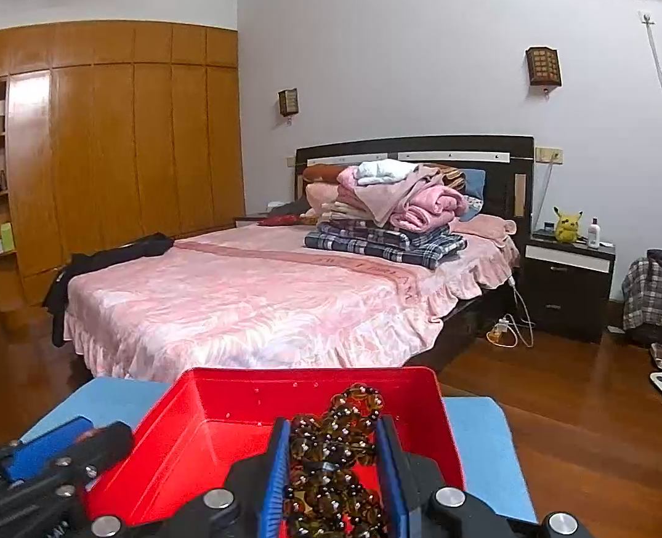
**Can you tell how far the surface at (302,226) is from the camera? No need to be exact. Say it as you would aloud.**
two hundred thirty-nine centimetres

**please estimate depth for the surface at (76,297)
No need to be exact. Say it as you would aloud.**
one hundred thirty-two centimetres

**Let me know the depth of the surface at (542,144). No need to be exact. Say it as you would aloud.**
one hundred ninety-one centimetres

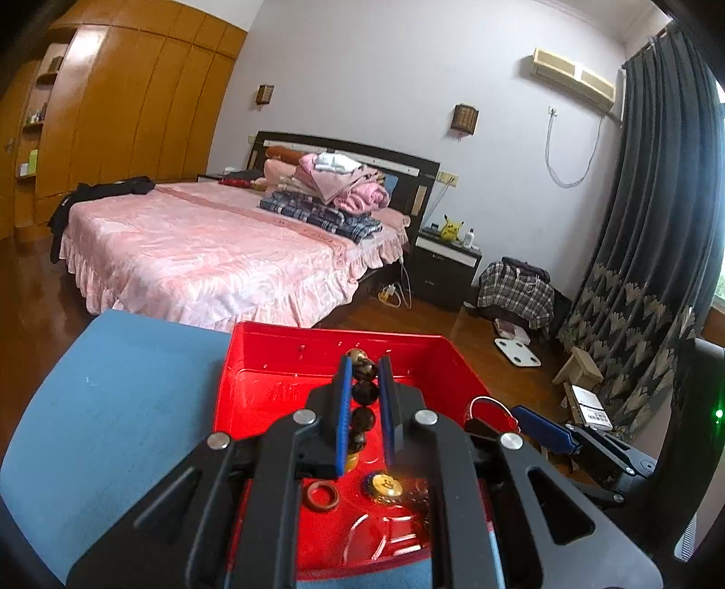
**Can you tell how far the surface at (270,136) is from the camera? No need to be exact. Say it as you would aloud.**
two hundred forty-seven centimetres

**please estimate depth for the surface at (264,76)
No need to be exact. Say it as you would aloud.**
two hundred twenty-nine centimetres

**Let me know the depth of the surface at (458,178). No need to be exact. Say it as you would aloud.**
two hundred six centimetres

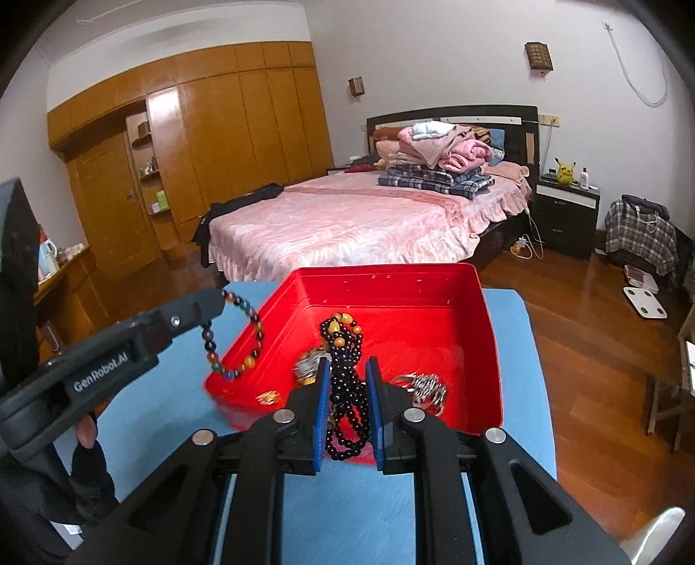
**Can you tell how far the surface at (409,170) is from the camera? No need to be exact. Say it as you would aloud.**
one hundred twenty-nine centimetres

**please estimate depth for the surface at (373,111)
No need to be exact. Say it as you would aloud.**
two hundred fifty-four centimetres

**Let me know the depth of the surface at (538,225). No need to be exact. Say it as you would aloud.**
one hundred forty-six centimetres

